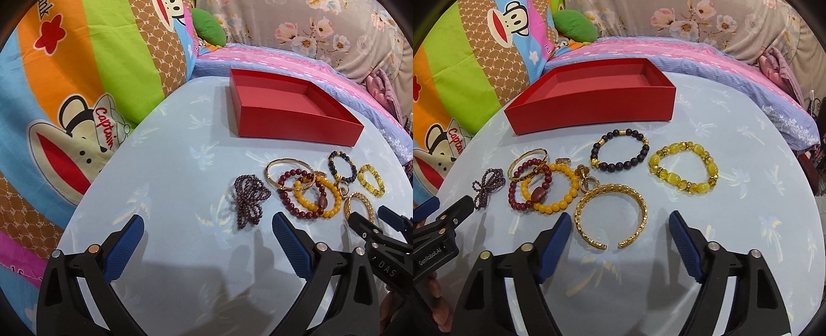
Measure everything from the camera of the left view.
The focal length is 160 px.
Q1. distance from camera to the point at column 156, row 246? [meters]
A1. 0.124 meters

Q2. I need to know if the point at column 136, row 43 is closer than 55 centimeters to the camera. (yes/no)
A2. yes

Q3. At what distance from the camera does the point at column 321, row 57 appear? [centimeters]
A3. 79.0 centimeters

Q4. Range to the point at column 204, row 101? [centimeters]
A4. 30.9 centimeters

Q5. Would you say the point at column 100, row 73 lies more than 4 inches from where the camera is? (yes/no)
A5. yes

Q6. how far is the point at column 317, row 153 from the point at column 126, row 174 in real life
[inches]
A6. 10.7 inches

